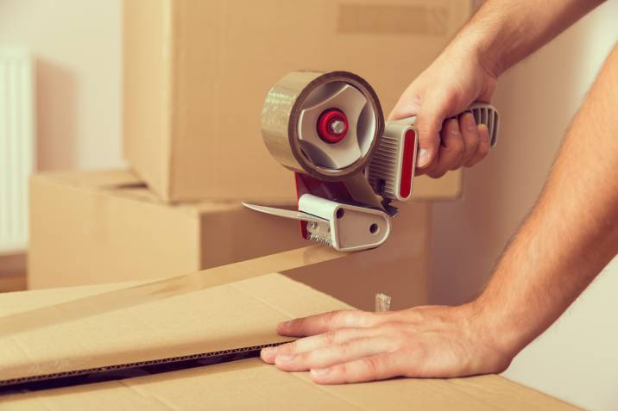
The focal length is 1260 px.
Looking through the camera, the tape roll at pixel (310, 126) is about forty inches away.
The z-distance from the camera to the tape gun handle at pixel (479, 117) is forty-eight inches.
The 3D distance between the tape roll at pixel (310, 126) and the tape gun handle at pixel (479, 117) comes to ten inches.
